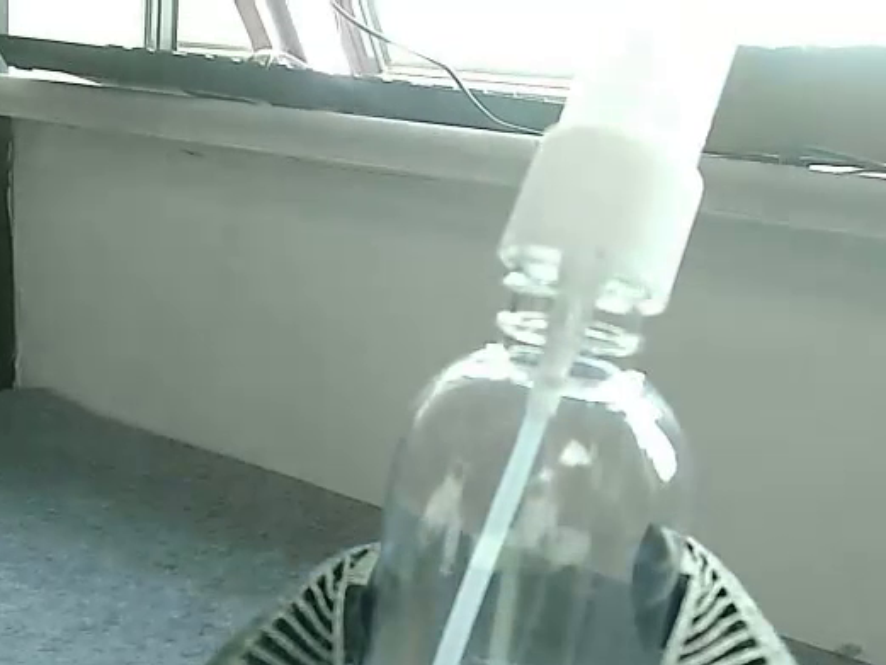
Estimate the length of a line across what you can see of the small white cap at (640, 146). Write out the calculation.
Real size ~ 1.8 cm
Edges: (561, 119), (696, 166)
Apparent size = sqrt((696 - 561)**2 + (166 - 119)**2) = 143 px
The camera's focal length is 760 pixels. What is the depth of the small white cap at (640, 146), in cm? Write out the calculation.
Distance = focal length * real size / apparent size = 760 * 1.8 / 143 = 9.6 cm
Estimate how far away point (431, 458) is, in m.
0.107
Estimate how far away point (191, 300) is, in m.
0.616
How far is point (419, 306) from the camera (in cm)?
53.1
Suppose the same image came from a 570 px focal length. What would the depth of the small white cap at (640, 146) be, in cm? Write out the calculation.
Distance = focal length * real size / apparent size = 570 * 1.8 / 143 = 7.2 cm
